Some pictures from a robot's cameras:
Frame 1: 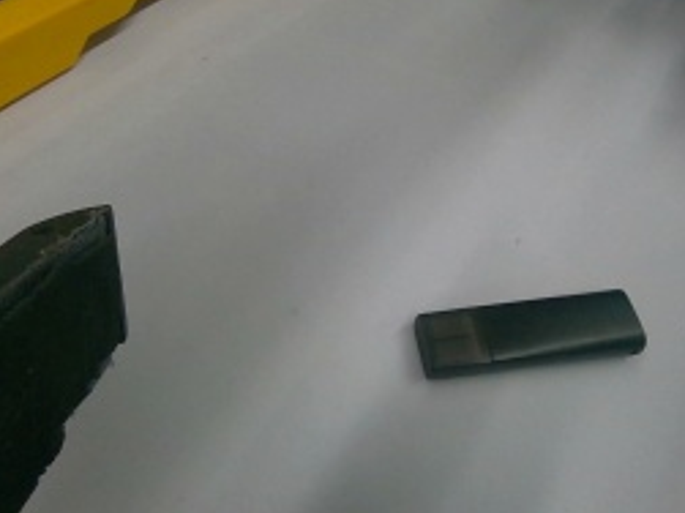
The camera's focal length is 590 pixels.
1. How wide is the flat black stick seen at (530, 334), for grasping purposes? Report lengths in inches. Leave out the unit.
0.6
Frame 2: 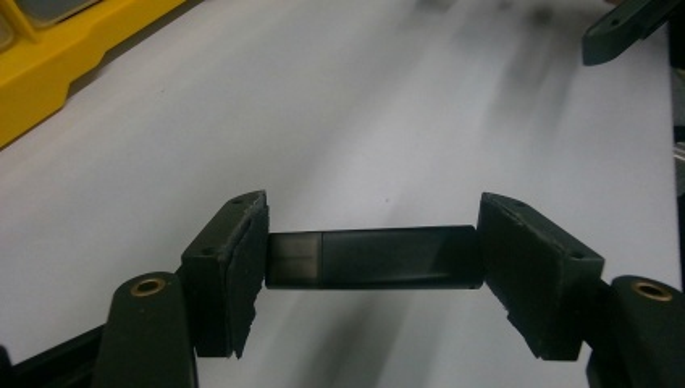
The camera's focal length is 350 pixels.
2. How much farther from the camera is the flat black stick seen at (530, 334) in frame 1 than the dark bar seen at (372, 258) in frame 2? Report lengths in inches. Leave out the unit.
2.7
